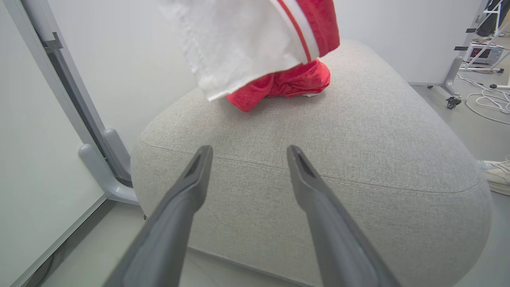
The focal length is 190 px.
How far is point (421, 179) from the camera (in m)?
0.21
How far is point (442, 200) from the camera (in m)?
0.20
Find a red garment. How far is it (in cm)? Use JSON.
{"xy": [303, 80], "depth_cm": 30.7}
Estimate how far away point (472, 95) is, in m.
1.14
